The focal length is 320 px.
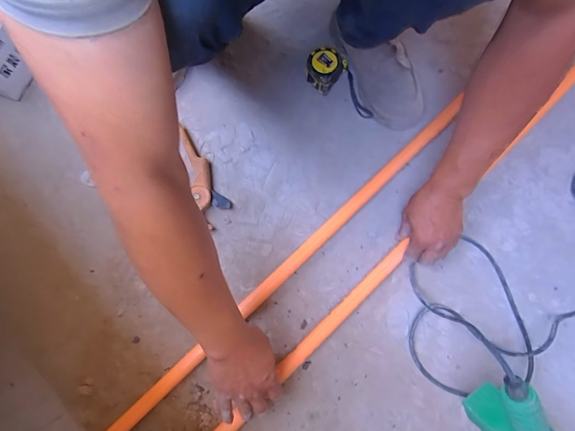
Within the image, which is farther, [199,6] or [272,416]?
[272,416]

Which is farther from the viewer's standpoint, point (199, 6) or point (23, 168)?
point (23, 168)

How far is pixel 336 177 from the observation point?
0.62 m

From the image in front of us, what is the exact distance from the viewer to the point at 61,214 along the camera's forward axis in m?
0.60

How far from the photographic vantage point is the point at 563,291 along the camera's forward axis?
0.59m

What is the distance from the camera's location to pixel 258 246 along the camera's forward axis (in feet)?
1.94

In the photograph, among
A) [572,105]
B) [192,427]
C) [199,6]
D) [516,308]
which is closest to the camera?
[199,6]

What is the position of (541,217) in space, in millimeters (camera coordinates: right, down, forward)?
(471, 5, 621)

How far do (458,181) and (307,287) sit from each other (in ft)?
0.96

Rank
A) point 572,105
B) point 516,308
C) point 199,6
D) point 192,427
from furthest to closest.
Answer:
point 572,105
point 516,308
point 192,427
point 199,6

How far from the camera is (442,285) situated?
58.8 centimetres

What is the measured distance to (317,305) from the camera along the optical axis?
1.878ft

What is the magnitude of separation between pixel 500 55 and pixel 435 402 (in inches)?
20.39

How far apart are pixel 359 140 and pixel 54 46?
535mm

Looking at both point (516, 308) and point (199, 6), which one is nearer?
point (199, 6)

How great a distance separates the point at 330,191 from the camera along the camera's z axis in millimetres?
617

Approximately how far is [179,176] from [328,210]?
35.8cm

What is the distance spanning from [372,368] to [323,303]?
135mm

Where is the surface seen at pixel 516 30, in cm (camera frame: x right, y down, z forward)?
(24.9, -20.1, 37.0)

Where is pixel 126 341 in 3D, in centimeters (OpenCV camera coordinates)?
(-28.0, 22.0, 54.5)

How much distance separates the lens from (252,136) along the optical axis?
2.087 ft

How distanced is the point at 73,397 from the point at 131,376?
97mm

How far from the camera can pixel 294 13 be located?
2.328 ft
